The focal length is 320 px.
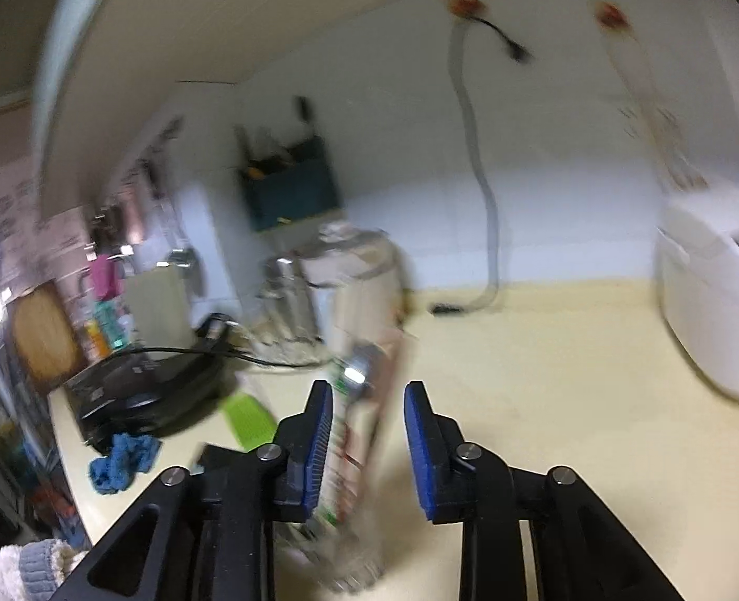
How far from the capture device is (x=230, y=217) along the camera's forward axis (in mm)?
682

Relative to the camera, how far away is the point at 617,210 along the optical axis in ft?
1.391

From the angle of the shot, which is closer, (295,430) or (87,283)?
(295,430)

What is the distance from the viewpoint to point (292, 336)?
2.134 feet

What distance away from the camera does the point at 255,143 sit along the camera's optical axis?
28.24 inches

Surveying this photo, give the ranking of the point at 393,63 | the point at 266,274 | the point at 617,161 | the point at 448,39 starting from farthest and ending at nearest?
the point at 266,274 → the point at 393,63 → the point at 448,39 → the point at 617,161

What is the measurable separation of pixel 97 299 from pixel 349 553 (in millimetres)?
1019

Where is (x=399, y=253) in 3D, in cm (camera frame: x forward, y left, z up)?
(66.5, -6.3, 9.7)

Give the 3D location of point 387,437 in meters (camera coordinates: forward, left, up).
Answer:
(0.355, -0.021, -0.160)

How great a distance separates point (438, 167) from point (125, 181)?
977 millimetres

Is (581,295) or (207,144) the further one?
(207,144)

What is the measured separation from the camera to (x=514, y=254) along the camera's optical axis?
0.554 m

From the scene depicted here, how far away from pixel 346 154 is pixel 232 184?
28.1 centimetres

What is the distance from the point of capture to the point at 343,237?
22.52 inches

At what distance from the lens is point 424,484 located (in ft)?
0.231

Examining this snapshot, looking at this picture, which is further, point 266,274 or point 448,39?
point 266,274

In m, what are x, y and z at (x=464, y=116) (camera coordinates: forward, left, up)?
(0.493, -0.170, 0.330)

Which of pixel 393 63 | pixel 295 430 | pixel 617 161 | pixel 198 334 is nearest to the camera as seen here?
pixel 295 430

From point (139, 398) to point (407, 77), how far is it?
0.726 meters

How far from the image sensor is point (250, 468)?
0.068 metres

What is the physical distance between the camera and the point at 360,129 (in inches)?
23.32

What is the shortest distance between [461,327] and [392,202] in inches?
10.98

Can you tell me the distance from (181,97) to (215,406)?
0.686 meters
